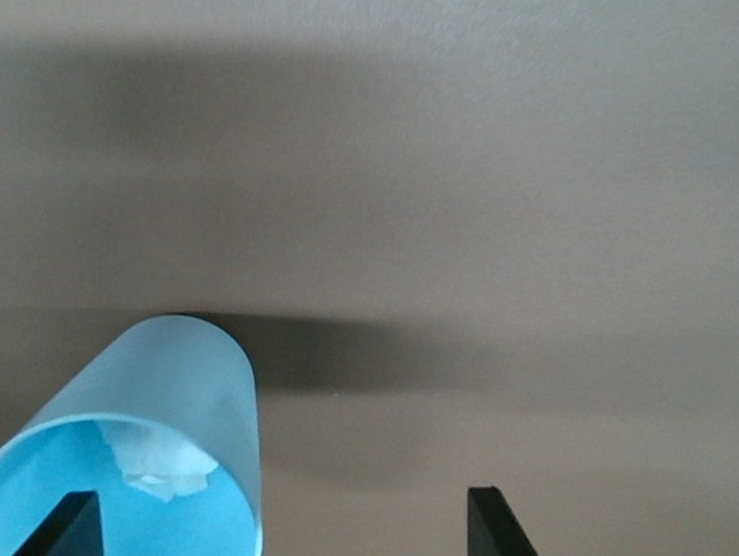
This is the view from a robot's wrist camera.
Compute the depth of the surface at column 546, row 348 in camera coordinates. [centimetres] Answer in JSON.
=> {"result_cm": 24.3}
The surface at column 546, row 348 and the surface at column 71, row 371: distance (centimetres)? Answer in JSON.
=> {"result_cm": 18.3}
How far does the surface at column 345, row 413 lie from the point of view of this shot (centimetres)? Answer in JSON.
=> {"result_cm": 24.8}
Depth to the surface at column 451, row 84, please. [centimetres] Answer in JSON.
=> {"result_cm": 20.4}
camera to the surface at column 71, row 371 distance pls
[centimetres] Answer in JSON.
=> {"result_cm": 23.3}
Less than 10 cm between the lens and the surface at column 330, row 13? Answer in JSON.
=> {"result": false}
